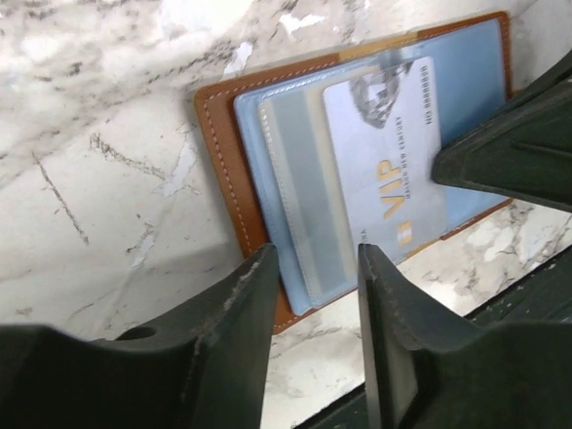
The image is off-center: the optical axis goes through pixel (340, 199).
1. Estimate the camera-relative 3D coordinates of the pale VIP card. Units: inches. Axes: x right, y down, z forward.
(0.6, -1.5, 6.8)
